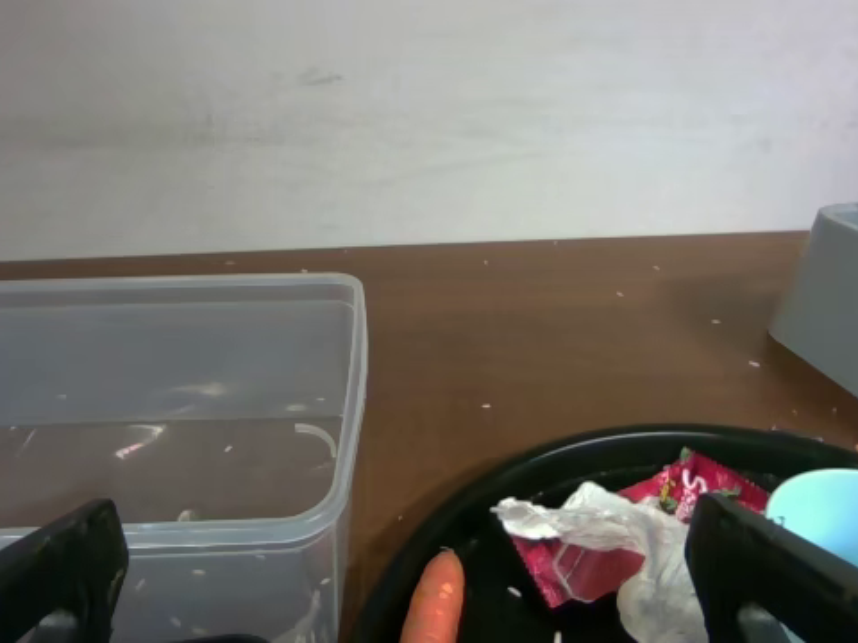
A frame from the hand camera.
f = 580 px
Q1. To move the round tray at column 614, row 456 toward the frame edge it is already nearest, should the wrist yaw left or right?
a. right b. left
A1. b.

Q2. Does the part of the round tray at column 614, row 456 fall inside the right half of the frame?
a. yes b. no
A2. a.

